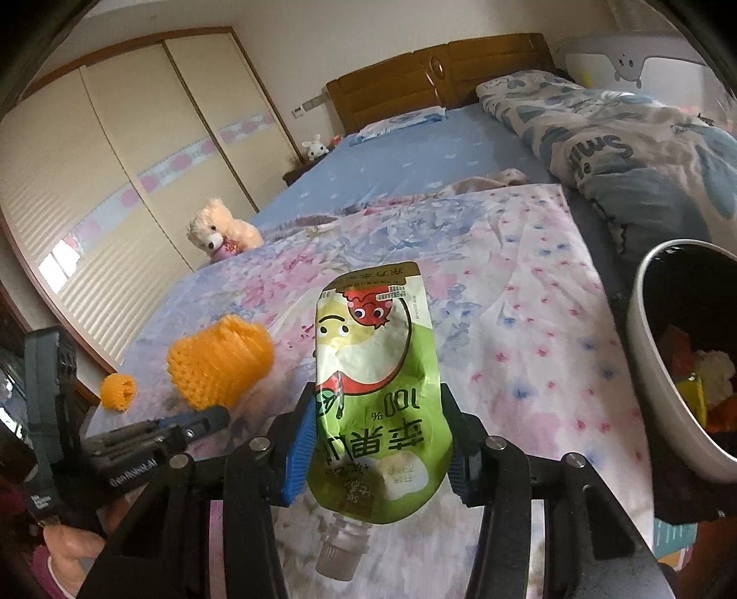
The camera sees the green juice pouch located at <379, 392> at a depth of 10.7 cm.
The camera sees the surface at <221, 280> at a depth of 49.1 cm.
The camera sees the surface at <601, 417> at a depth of 10.9 cm.
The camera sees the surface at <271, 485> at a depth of 6.3 cm.
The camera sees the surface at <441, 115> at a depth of 142.2 cm.
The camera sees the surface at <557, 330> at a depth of 16.0 cm.
